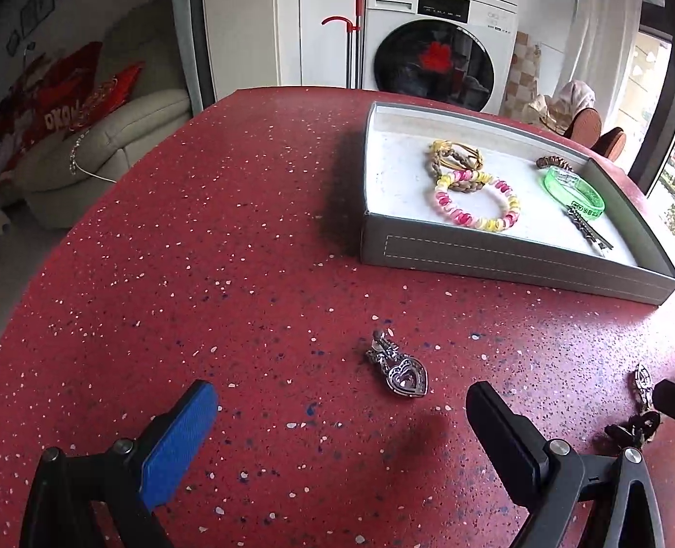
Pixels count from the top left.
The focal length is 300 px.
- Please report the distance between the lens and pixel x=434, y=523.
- 3.3 inches
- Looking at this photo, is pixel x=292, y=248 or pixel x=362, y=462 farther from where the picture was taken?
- pixel x=292, y=248
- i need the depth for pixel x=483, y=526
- 3.1 inches
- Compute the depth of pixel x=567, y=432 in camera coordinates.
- 4.0 inches
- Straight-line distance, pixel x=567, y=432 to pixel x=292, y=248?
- 7.4 inches
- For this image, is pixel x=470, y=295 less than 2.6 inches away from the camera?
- no
